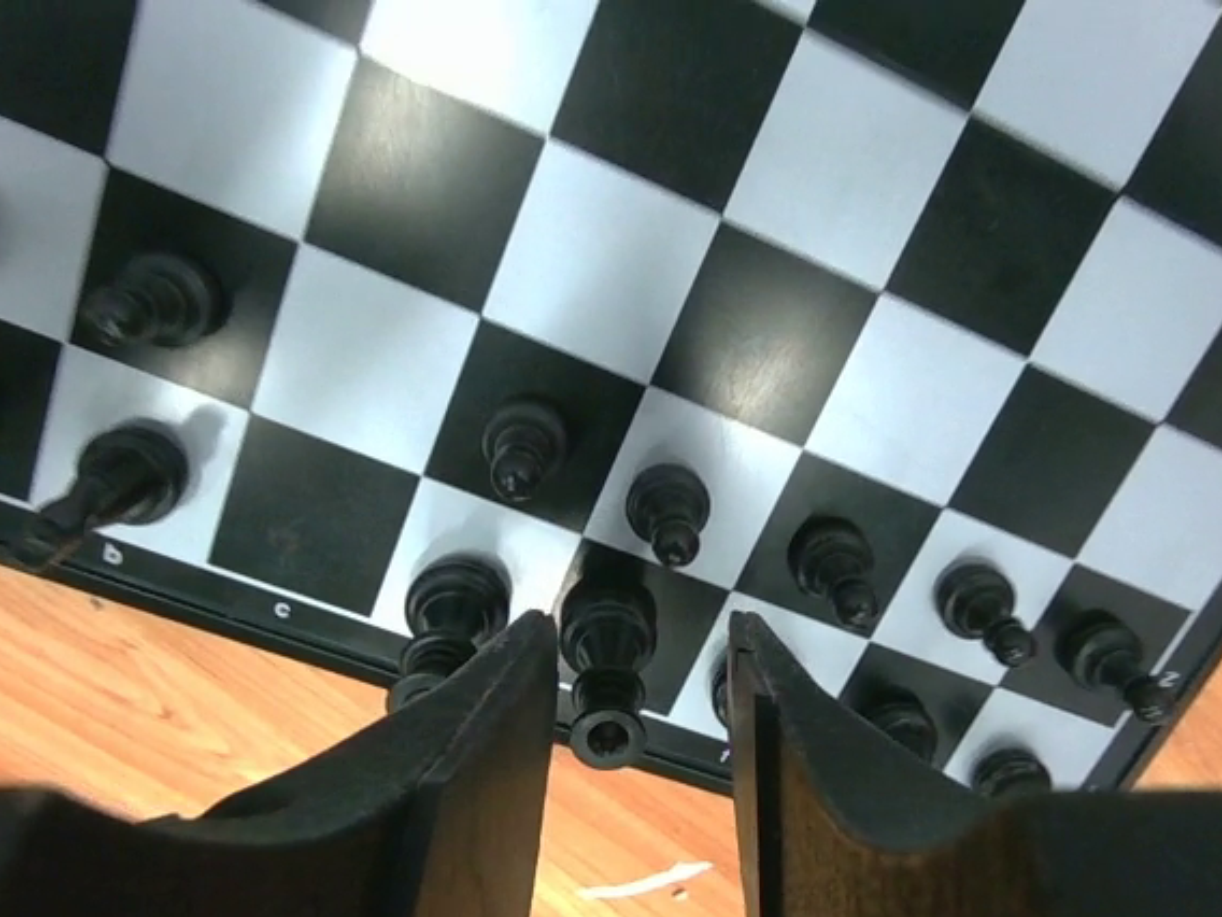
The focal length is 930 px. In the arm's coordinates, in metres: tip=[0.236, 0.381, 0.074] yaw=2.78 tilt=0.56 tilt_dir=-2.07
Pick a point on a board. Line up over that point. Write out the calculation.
Board: at (1005, 270)
Going straight down, the gripper lands at: (632, 562)
Error right in the picture: about 0.068 m
Error up in the picture: about 0.055 m
Picture right, in the arm's axes = (cos(yaw), sin(yaw)) = (cos(2.78), sin(2.78)) = (-0.935, 0.354)
Picture up, in the arm's axes = (-sin(yaw), cos(yaw)) = (-0.354, -0.935)
Move = error right * picture right + error up * picture up = 0.068 * (-0.935, 0.354) + 0.055 * (-0.354, -0.935) = (-0.083, -0.027) m
Target = tip + move = (0.236, 0.381) + (-0.083, -0.027) = (0.153, 0.354) m
Distance to move = sqrt((-0.083)^2 + (-0.027)^2) = 0.087 m
Already lined up (within 0.02 m)? 0.087 >= 0.02, so no
